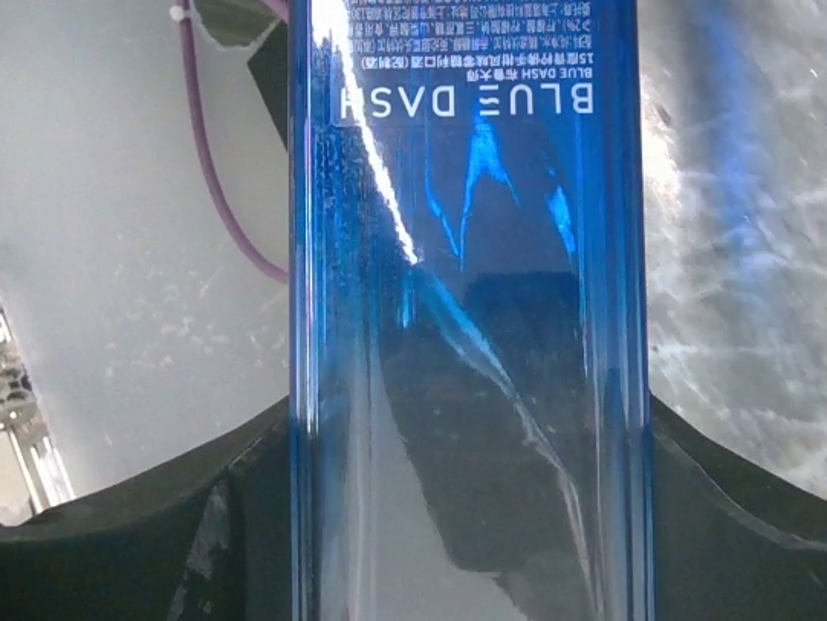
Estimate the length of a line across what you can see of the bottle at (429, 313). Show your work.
True span ≈ 5.7 cm
Opposite edges: (292, 316), (644, 310)
Apparent span = √((644 - 292)² + (316 - 310)²) = 352 px
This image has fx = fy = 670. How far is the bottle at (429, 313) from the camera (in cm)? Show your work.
Depth = focal length × true span / apparent span = 670 × 5.7 / 352 = 10.8 cm
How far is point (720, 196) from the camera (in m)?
0.248
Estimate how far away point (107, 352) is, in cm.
48.1
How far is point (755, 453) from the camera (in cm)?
25.3
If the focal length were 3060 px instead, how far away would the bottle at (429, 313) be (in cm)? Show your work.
Depth = focal length × true span / apparent span = 3060 × 5.7 / 352 = 49.6 cm
